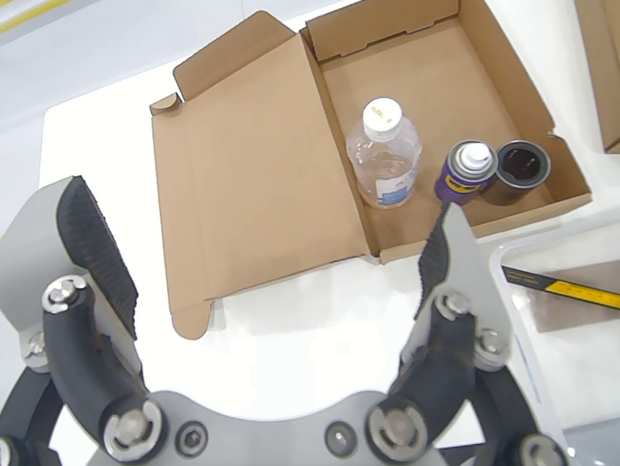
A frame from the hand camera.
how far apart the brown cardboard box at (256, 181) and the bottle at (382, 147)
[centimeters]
19.4
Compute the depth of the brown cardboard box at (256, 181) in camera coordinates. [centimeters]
44.8
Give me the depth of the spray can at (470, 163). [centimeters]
31.9
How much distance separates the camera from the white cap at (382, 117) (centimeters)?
27.3
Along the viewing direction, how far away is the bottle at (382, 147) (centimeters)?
29.6
